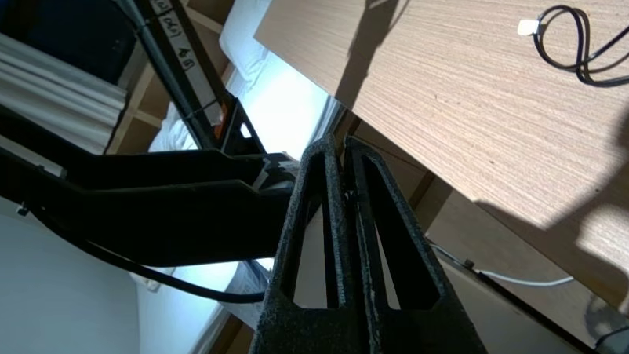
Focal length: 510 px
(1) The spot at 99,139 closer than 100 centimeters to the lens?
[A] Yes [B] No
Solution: B
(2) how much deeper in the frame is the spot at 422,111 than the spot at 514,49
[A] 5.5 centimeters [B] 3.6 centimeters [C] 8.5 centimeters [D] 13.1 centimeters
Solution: C
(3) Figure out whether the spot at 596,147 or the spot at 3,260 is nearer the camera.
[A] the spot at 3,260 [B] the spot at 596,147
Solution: B
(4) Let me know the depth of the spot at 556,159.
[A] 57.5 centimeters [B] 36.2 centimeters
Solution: B
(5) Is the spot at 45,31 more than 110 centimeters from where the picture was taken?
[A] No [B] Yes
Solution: B
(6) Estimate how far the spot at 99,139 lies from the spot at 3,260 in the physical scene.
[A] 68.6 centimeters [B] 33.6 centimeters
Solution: A
